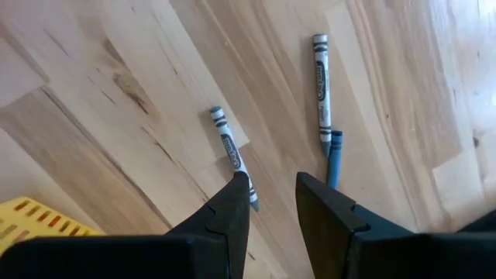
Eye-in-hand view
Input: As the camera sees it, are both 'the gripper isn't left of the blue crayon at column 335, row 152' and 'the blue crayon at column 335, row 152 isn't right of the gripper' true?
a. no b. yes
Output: a. no
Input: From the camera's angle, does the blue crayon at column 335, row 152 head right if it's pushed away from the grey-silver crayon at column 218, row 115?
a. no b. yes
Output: b. yes
